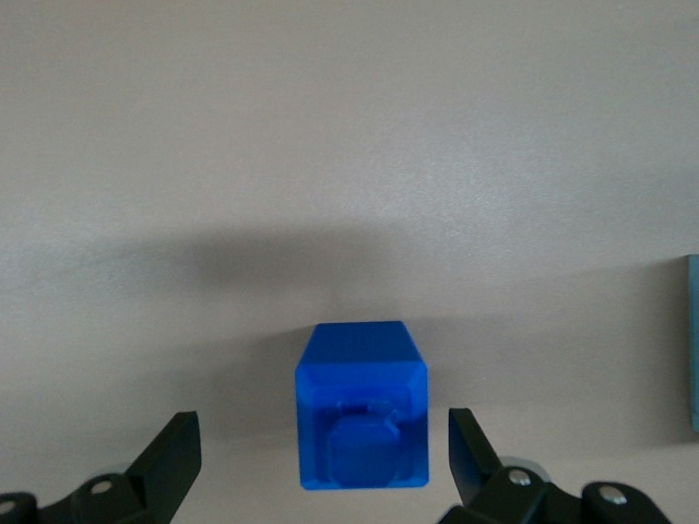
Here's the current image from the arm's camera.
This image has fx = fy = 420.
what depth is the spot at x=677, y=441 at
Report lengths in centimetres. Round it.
21 cm

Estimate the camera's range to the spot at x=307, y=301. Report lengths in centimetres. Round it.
21 cm

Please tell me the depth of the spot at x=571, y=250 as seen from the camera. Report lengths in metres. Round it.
0.21 m

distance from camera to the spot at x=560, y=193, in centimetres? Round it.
21 cm

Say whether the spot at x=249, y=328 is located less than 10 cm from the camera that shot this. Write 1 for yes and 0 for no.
0

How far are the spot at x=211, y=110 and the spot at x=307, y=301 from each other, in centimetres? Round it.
11 cm

